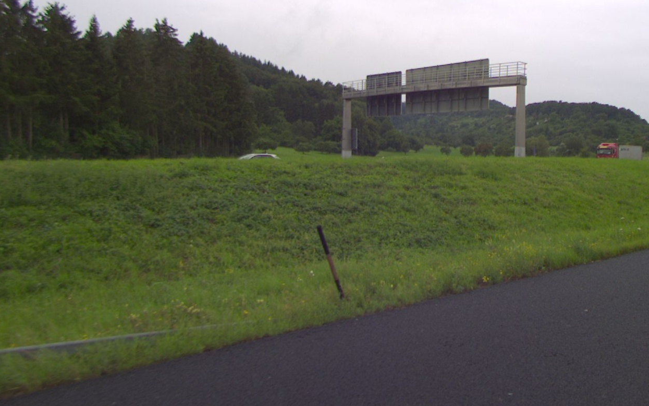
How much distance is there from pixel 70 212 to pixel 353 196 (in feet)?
19.4

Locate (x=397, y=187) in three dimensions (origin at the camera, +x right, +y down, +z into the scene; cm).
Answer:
(197, -39, 1374)

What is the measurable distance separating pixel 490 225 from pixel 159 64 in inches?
2854

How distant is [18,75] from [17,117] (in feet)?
16.3

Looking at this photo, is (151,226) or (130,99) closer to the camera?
(151,226)

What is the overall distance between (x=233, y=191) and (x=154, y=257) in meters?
3.56

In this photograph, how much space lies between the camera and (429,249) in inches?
399

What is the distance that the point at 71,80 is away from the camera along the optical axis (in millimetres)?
57773

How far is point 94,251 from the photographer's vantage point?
792 cm

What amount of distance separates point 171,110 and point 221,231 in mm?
70278

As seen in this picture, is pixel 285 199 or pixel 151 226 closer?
pixel 151 226

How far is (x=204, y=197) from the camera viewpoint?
10.4m

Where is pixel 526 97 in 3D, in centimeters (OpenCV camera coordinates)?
(1526, -758, 3731)

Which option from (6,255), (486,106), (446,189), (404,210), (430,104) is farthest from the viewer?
(430,104)

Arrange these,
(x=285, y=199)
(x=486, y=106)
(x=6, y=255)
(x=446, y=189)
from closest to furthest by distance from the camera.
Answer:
(x=6, y=255), (x=285, y=199), (x=446, y=189), (x=486, y=106)

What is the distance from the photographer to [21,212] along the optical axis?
28.6ft

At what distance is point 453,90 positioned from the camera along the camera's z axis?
141ft

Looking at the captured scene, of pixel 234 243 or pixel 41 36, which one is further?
pixel 41 36

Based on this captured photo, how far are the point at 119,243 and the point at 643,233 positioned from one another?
10985mm

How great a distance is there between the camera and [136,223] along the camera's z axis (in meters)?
9.11

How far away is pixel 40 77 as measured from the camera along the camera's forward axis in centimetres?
5382

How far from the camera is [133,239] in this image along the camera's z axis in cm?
854

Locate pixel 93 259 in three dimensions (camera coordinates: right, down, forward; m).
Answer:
(-3.23, 0.74, 7.72)
